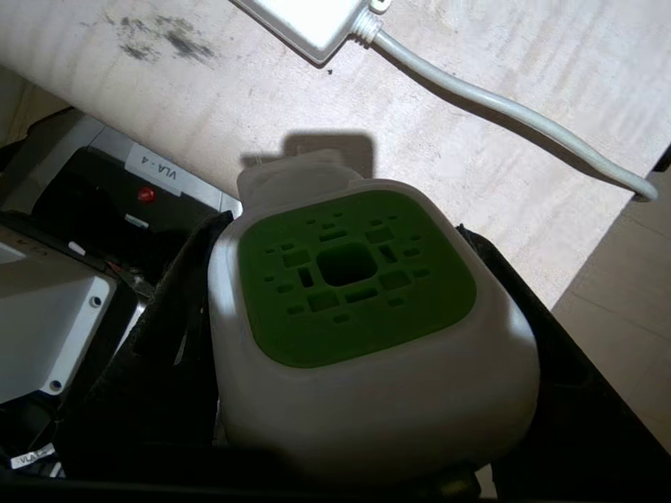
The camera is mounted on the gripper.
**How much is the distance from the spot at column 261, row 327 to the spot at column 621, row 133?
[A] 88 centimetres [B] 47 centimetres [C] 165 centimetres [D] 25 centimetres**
[D]

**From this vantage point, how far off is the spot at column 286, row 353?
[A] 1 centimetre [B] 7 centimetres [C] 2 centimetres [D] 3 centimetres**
[B]

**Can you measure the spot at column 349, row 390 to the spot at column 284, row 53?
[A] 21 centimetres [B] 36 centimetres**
[A]

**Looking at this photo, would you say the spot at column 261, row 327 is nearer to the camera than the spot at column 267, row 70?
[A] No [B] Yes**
[B]

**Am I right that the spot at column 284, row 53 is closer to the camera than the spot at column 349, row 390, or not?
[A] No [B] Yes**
[A]

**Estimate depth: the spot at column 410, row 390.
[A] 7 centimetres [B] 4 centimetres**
[A]

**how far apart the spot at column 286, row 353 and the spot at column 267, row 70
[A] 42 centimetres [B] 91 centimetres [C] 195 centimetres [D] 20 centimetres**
[D]

